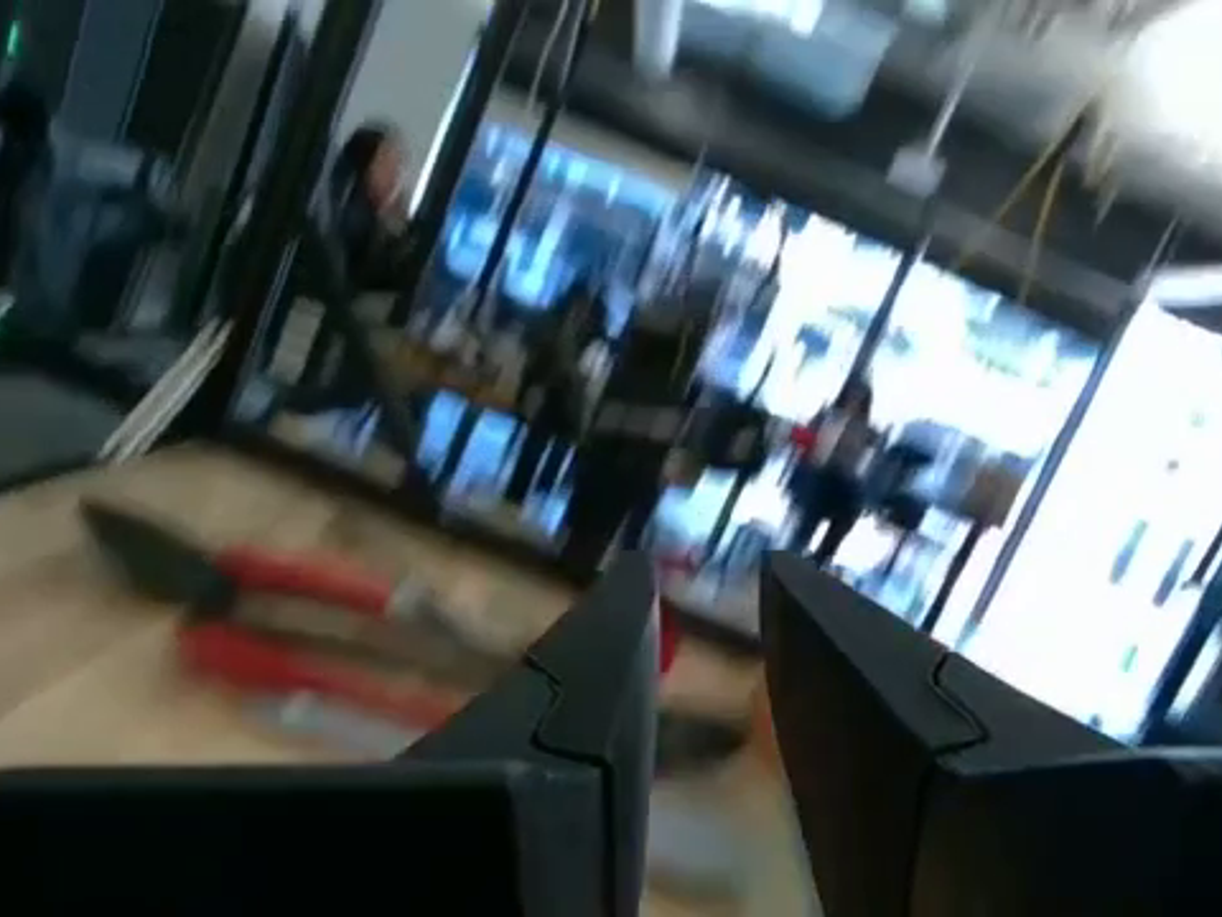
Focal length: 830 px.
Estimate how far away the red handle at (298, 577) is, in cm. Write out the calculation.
Physical span: about 11.5 cm
Edges: (216, 561), (388, 596)
Apparent span = sqrt((388 - 216)^2 + (596 - 561)^2) = 176 px
Distance = focal length * physical span / apparent span = 830 * 11.5 / 176 = 54.2 cm
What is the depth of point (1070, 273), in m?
3.670
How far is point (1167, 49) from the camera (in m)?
2.756
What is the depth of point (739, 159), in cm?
350.7
